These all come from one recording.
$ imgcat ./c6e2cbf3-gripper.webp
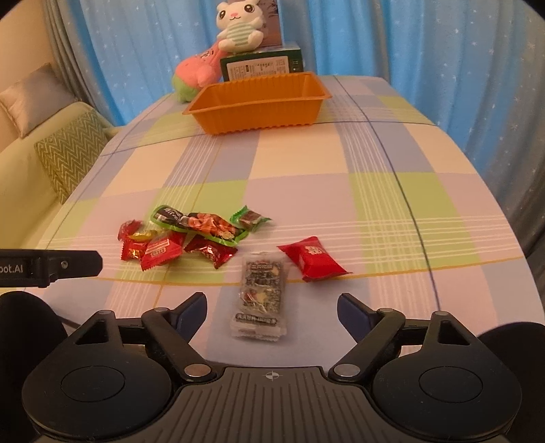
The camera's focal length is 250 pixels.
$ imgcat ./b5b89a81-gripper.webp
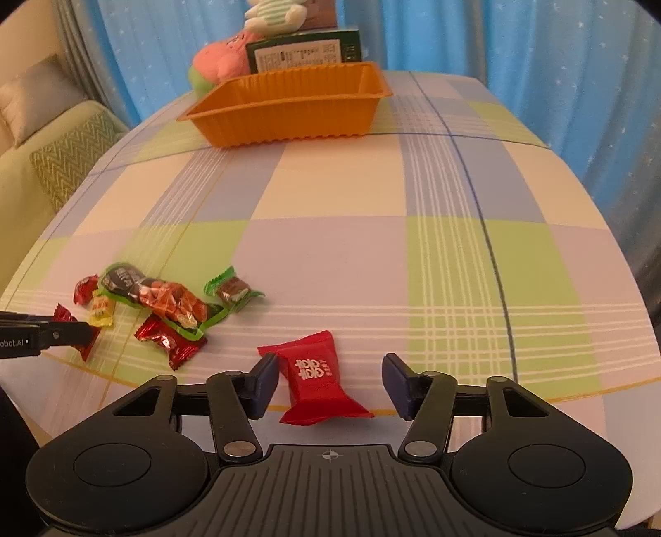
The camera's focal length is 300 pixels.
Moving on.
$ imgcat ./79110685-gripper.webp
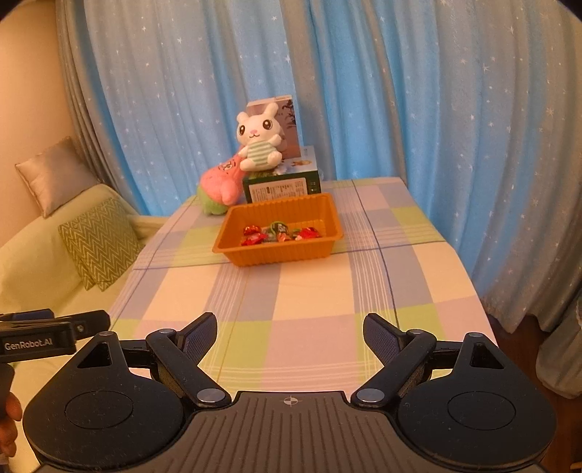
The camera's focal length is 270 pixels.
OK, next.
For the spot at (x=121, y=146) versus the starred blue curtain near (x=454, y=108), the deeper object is the spot at (x=121, y=146).
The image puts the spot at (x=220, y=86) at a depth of 93.2 cm.
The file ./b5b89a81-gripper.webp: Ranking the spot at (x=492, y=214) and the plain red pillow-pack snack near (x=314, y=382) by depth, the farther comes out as the spot at (x=492, y=214).
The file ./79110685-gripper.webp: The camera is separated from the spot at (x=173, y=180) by 134.3 cm.
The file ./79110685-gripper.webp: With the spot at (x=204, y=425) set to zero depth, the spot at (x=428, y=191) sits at 91.0 cm.
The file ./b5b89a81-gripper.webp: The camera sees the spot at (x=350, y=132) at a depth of 36.3 cm.
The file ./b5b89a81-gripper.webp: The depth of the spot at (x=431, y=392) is 8.2 cm.
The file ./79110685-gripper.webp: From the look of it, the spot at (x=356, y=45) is 71.0 cm from the camera.
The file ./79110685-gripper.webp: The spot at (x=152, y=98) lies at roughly 104.3 cm from the camera.
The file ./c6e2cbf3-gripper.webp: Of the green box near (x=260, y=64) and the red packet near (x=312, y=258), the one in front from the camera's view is the red packet.
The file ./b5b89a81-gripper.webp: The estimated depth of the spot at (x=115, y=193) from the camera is 37.5 cm.
